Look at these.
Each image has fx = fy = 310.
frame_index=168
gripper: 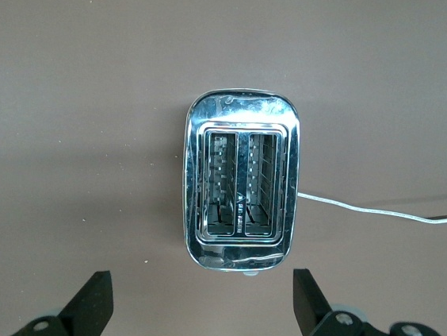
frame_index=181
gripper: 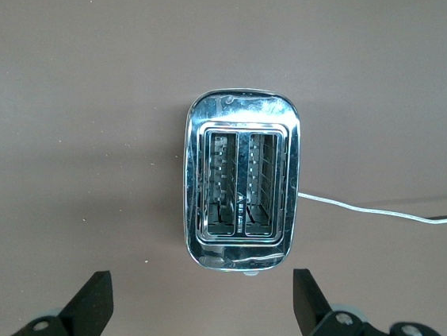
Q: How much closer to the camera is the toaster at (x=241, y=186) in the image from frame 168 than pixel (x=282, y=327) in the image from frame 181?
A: 0.220 m
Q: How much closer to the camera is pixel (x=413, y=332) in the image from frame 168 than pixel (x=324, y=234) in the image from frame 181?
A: 0.518 m
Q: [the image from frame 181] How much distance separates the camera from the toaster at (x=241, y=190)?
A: 0.424 m
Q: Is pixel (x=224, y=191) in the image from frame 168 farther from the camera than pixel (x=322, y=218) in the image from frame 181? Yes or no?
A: No
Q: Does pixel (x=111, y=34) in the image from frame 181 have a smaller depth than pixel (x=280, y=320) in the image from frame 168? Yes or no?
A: Yes
